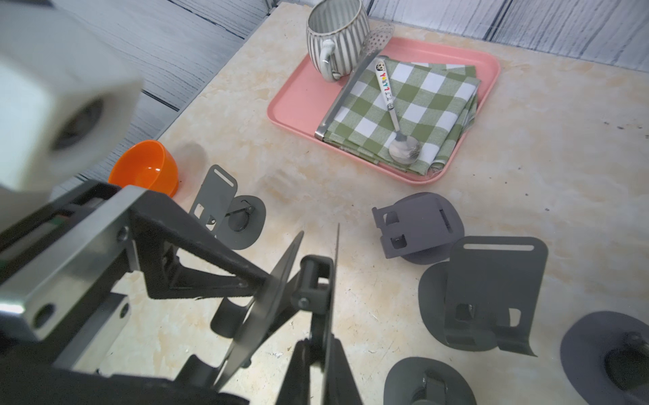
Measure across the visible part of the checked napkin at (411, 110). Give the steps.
Real size ≈ 16.8 cm
Opposite edges: (349, 94), (468, 126)
Size in the image = sqrt((468 - 349)^2 + (126 - 94)^2) = 123 px
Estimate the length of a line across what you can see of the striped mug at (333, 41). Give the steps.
Real size ≈ 8.2 cm
Opposite edges: (307, 41), (363, 41)
Size in the image = 363 - 307 = 56 px
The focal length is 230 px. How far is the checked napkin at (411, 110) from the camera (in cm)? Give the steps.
Depth = focal length * real size / size in the image = 230 * 16.8 / 123 = 31.4 cm
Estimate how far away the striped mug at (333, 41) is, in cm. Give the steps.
Depth = focal length * real size / size in the image = 230 * 8.2 / 56 = 33.7 cm
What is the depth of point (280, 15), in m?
0.51
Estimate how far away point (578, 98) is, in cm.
28.1
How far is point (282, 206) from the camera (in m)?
0.33
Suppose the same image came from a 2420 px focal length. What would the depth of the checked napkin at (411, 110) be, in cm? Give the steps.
Depth = focal length * real size / size in the image = 2420 * 16.8 / 123 = 330.5 cm
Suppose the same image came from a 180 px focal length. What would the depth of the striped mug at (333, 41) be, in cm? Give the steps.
Depth = focal length * real size / size in the image = 180 * 8.2 / 56 = 26.4 cm
